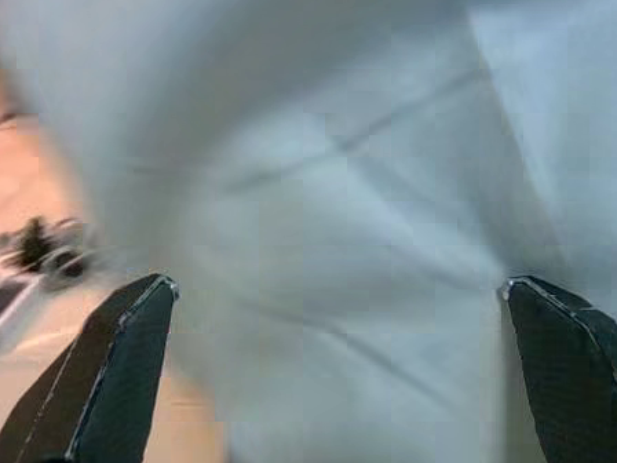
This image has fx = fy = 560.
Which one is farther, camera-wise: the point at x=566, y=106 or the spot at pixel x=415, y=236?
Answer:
the spot at pixel x=415, y=236
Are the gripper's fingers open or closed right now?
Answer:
Open, spread wide apart
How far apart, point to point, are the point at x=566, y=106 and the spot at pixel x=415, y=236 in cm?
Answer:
about 3.8 cm
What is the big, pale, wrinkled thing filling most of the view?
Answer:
Some pale, creased fabric-like material
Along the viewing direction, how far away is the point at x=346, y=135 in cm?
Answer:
about 12.0 cm
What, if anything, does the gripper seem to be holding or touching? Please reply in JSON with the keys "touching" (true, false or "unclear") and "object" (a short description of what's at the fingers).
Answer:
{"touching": "unclear", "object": "pale, creased fabric-like material"}
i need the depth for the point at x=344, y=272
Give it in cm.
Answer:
about 12.9 cm
